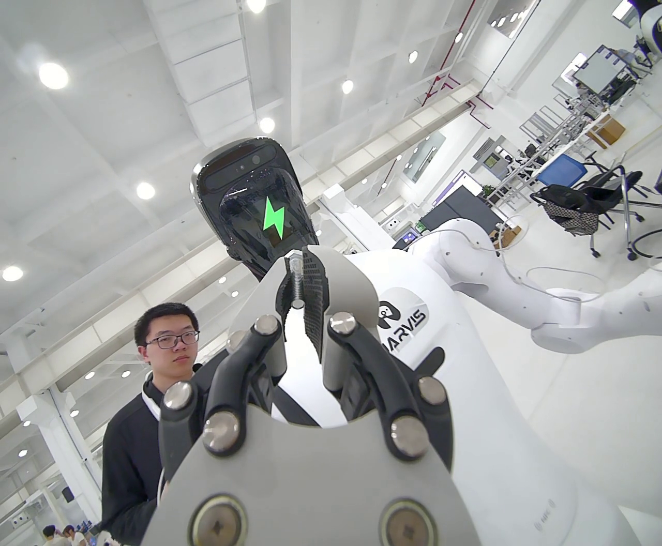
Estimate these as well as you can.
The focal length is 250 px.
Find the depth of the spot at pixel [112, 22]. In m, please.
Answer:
1.81 m
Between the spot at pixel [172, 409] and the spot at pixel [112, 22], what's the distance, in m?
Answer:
3.14 m
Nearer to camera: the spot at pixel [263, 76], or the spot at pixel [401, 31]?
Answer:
the spot at pixel [263, 76]
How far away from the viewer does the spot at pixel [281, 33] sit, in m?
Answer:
2.62 m
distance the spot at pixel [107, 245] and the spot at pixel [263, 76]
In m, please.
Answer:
2.98 m
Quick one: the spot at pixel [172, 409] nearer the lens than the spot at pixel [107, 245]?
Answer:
yes
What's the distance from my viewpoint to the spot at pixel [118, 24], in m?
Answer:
1.85 m
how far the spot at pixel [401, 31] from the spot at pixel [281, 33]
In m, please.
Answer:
2.13 m
